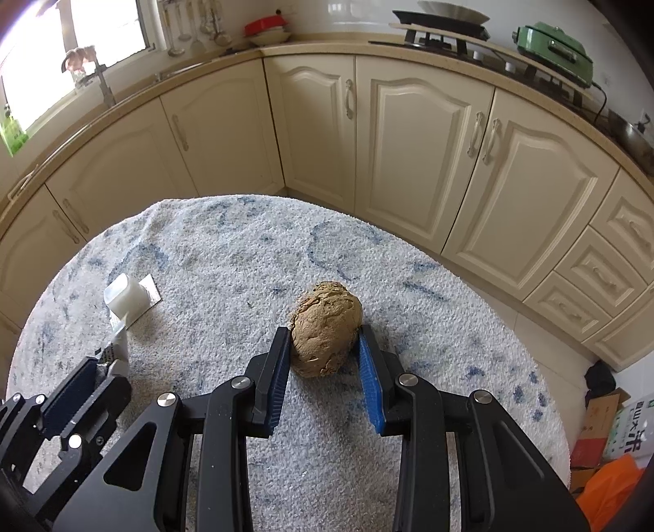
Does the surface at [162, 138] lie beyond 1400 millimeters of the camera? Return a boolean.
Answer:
false
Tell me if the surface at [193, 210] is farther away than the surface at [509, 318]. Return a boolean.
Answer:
false
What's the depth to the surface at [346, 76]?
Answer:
601 millimeters
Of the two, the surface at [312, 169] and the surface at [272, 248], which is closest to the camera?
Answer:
the surface at [272, 248]
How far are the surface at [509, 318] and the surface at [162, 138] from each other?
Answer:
1397 millimeters
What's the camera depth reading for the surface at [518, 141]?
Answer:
427 millimeters
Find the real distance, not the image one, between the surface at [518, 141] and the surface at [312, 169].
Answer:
800 millimeters
